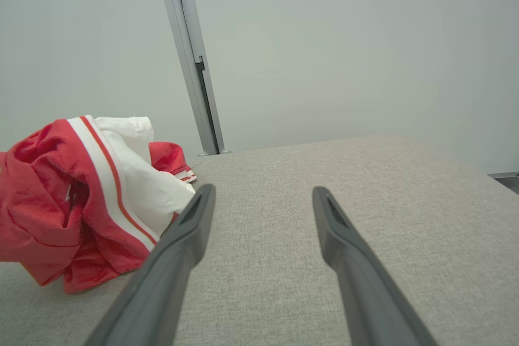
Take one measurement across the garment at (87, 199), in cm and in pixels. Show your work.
Actual size: about 13.8 cm
Edges: (62, 276), (114, 117)
Apparent size = sqrt((114 - 62)^2 + (276 - 117)^2) = 167 px
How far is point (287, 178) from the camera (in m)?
0.331
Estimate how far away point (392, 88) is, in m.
0.666
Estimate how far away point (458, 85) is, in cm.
66.8
